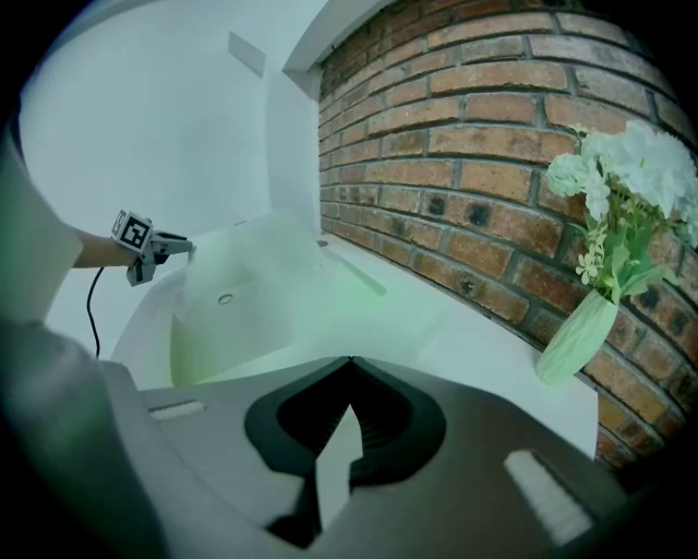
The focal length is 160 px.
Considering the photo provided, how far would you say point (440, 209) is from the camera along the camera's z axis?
26.1cm

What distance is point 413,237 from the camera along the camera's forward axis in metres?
0.327

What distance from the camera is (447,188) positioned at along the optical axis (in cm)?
23.6

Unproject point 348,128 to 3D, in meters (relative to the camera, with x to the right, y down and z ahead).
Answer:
(-0.007, -0.437, 0.379)

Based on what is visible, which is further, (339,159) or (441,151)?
(339,159)

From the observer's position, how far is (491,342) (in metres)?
0.185

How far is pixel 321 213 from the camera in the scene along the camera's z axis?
659 mm

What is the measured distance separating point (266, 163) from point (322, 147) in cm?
21.6

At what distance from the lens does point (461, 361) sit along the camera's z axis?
16.9 centimetres

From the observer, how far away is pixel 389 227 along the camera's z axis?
375 mm

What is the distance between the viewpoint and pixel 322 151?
1.716 ft

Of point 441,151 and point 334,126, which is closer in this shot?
point 441,151

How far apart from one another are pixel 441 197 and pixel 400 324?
23.0 cm

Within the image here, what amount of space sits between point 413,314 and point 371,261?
20.4cm

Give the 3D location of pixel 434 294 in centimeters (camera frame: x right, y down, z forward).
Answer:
(15.9, 3.0, 29.0)

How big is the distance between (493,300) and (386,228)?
273 millimetres

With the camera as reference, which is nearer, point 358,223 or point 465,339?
point 465,339

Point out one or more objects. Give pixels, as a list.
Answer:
- white flowers (626, 176)
- green vase (578, 334)
